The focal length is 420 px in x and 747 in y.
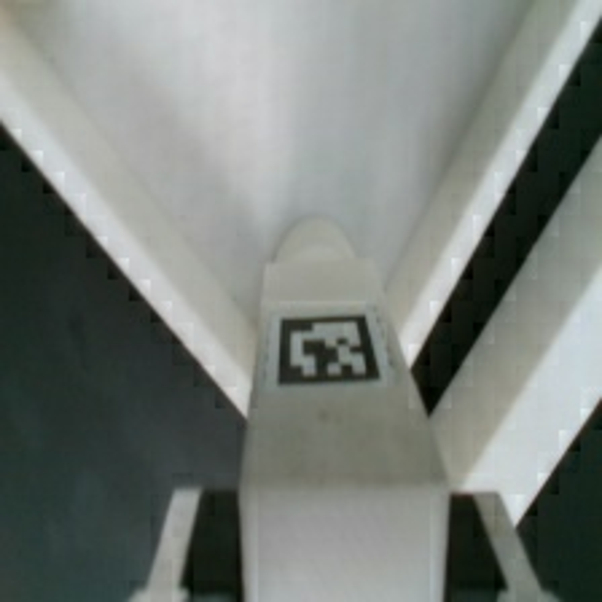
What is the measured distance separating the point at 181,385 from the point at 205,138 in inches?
2.13

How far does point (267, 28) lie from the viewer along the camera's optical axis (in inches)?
5.47

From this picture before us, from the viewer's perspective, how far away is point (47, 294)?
15.4 cm

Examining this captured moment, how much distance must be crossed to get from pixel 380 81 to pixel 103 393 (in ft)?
0.395

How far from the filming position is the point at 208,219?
149 mm

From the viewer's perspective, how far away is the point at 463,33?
0.141 meters

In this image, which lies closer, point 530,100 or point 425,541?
point 425,541

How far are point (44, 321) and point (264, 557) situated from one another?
13.1 centimetres

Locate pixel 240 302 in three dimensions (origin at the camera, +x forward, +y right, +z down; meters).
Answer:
(0.155, -0.024, 0.001)

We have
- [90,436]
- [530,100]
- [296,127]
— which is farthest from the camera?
[90,436]

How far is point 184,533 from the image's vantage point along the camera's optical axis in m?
0.078

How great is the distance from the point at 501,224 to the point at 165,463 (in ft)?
0.449

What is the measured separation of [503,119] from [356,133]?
0.150 feet

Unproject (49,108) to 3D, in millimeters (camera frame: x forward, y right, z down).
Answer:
(124, -74, -31)

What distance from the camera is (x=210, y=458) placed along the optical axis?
168 millimetres

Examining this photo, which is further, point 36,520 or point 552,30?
point 36,520

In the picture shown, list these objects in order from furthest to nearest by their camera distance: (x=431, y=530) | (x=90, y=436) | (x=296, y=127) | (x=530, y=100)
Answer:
(x=90, y=436) > (x=296, y=127) > (x=530, y=100) > (x=431, y=530)

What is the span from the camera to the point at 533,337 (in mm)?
141

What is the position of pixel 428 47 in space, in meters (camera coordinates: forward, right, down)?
(0.141, 0.041, -0.046)

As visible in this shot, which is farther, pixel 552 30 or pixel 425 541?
pixel 552 30

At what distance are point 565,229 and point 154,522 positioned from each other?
0.166 meters

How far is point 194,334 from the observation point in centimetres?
12.8

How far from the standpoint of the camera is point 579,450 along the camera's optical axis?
0.172 metres
